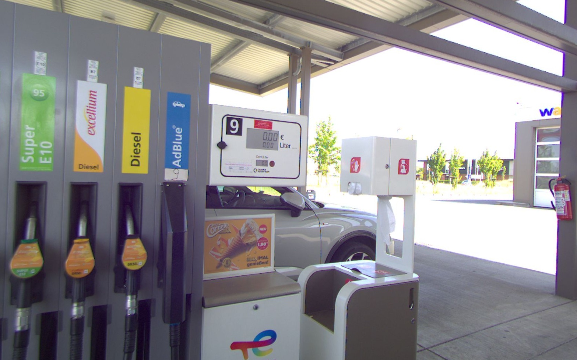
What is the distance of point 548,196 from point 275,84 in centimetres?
415

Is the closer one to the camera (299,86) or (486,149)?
(299,86)

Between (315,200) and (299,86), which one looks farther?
(299,86)

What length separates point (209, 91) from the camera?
5.42ft

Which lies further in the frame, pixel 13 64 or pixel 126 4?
pixel 126 4

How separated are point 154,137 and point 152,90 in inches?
12.0

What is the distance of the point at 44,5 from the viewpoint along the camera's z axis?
1.27 metres

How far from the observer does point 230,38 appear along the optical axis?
5.78 ft

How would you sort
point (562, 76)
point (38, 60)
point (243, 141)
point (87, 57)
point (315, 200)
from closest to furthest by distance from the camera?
point (38, 60) < point (87, 57) < point (243, 141) < point (315, 200) < point (562, 76)

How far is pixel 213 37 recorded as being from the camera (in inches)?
60.4

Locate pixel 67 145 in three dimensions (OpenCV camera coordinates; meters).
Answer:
(-0.75, -0.12, 1.22)

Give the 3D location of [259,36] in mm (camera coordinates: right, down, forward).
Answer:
(-134, -629, 1625)

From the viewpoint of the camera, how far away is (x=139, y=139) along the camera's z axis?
1396 mm

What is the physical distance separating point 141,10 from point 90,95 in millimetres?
410

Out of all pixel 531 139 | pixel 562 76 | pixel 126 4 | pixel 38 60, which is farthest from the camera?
pixel 531 139

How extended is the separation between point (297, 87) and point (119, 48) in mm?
8860

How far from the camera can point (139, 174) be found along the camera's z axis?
4.39ft

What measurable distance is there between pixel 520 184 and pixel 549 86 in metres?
14.9

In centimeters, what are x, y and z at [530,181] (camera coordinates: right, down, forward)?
(1116, 7, 1688)

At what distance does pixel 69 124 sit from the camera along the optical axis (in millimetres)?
1200

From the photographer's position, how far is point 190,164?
1428 mm

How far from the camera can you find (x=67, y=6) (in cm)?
121

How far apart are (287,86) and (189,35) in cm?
927
